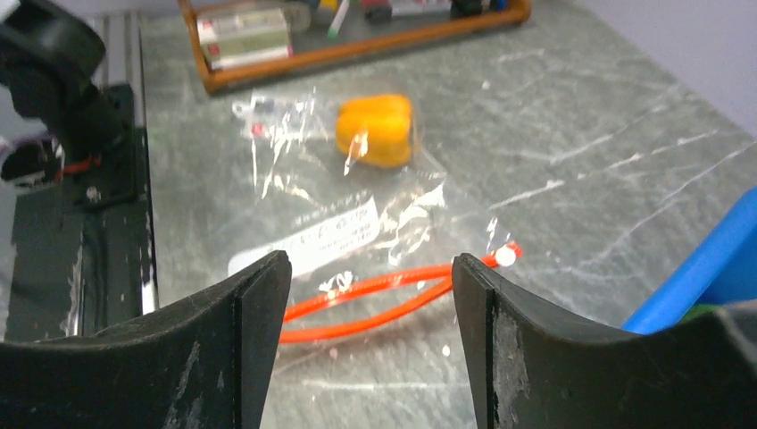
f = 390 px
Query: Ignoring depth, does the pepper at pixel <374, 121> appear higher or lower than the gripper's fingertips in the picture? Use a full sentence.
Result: In the picture, the pepper at pixel <374, 121> appears higher than the gripper's fingertips.
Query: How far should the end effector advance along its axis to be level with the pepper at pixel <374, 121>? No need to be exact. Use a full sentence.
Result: Depth-wise, along the approach, the pepper at pixel <374, 121> lies in front of the fingers by 0.24 m.
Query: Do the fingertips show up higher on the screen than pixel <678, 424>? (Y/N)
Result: Y.
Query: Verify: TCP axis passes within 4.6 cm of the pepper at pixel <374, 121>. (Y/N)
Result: N
